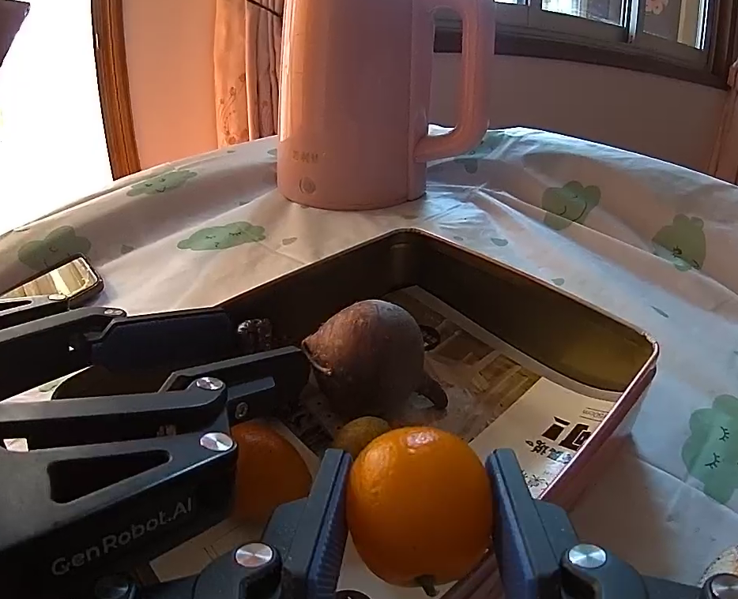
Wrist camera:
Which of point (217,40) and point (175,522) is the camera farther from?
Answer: Point (217,40)
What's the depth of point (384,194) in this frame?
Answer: 40.7 cm
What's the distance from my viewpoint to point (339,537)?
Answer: 9.4 cm
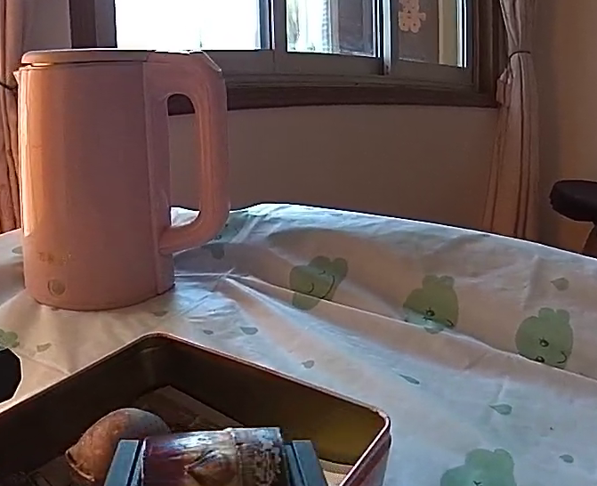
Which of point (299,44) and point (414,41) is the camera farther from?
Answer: Point (414,41)
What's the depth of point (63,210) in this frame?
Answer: 41.1 cm
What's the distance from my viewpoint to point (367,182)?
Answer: 178.6 cm
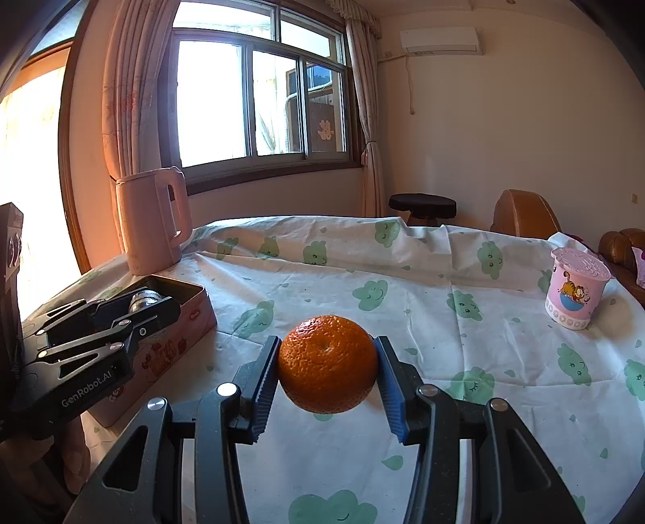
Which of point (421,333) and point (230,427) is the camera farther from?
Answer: Point (421,333)
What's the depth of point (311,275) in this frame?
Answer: 37.7 cm
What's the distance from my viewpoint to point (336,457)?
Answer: 13.6 cm
